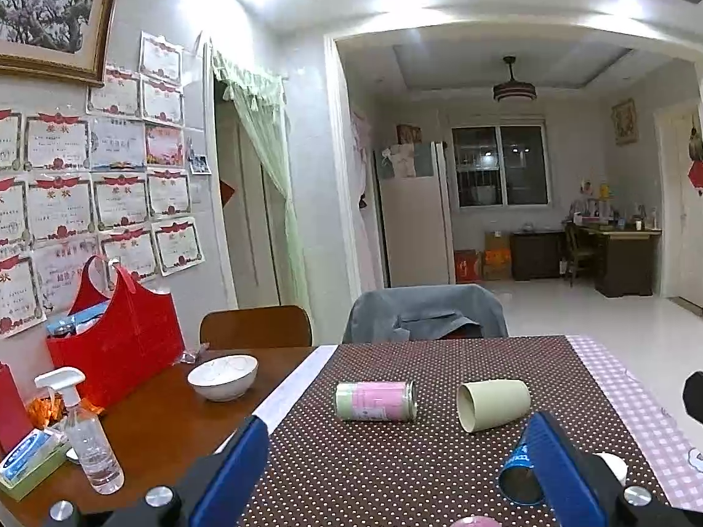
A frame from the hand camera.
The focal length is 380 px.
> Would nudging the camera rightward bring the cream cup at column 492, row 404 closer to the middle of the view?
yes
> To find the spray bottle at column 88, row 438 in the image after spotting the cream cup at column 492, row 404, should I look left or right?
left
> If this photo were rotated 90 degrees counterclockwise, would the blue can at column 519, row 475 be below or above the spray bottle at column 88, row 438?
above
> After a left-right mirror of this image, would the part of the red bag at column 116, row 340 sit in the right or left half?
right
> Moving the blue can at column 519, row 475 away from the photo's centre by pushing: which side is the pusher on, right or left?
left
